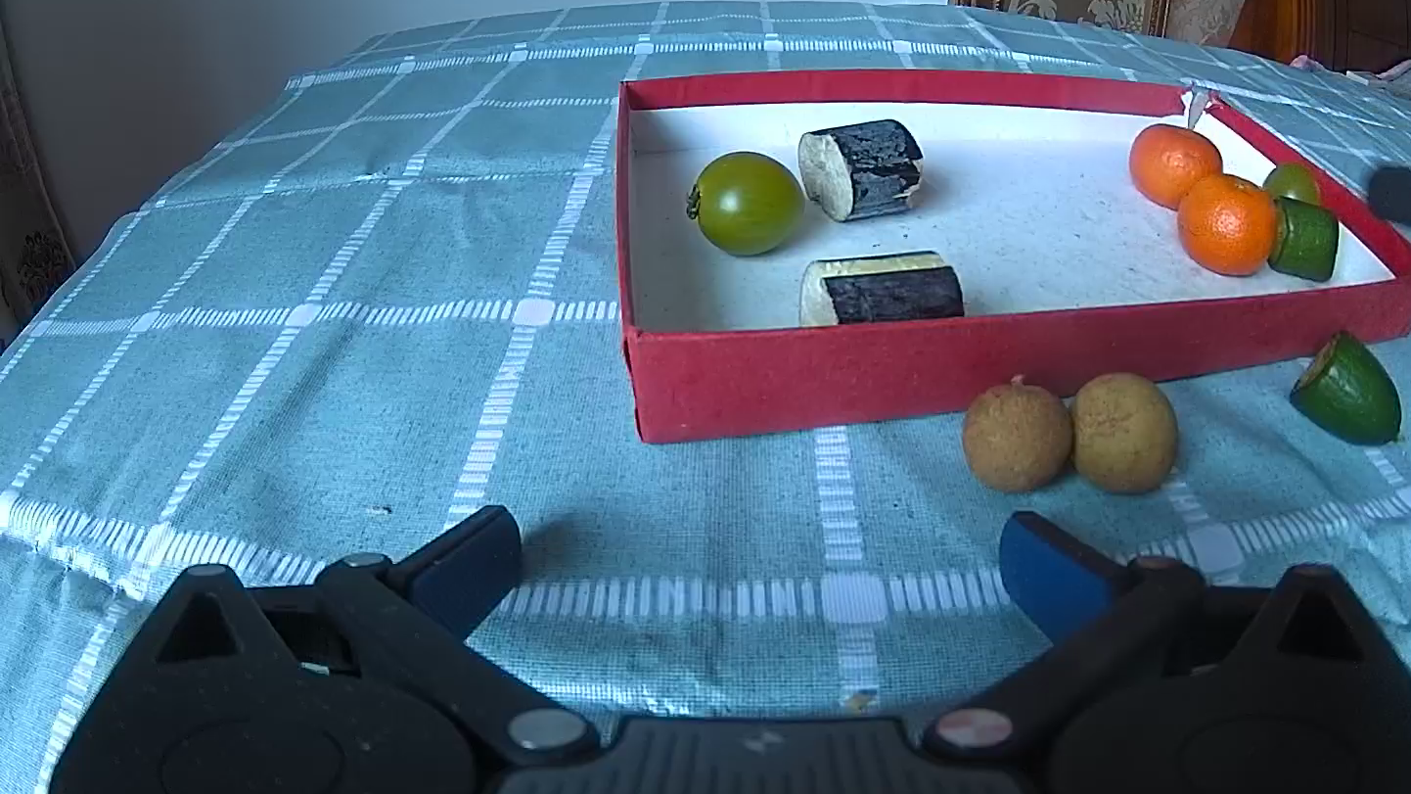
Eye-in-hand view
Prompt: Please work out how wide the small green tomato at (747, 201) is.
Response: 3.4 centimeters

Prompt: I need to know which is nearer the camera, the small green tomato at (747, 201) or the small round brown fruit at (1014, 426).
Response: the small round brown fruit

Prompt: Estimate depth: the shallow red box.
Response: 23.4 centimeters

